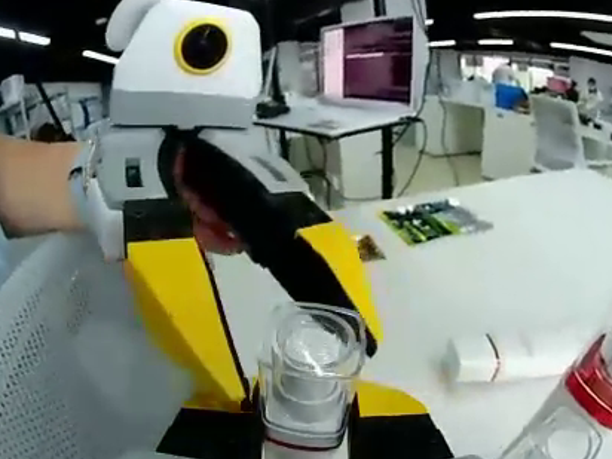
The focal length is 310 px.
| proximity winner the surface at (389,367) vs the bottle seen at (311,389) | bottle seen at (311,389) |
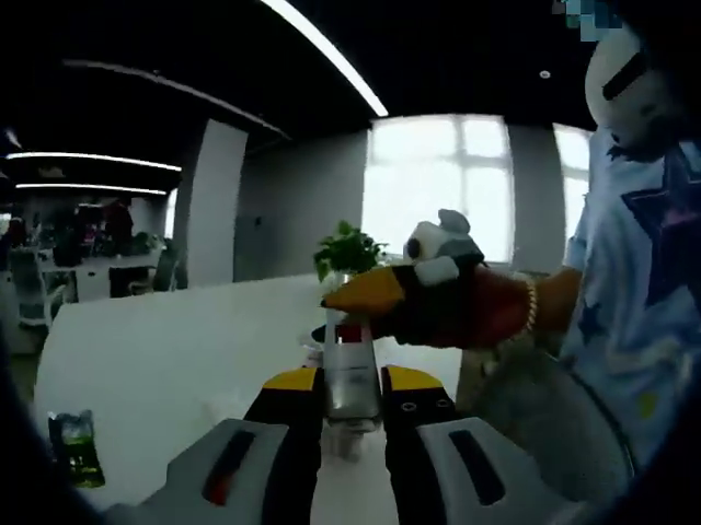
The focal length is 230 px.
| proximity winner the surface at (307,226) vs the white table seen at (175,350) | white table seen at (175,350) |
